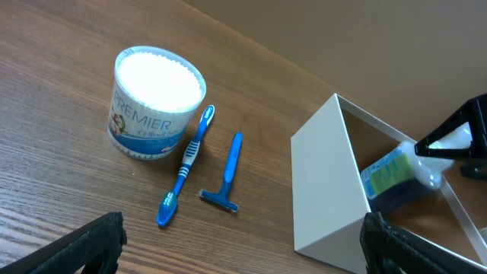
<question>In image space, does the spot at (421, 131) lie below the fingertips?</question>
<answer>no</answer>
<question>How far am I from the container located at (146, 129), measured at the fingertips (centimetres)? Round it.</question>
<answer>~15 cm</answer>
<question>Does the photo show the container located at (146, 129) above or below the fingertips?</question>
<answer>above</answer>
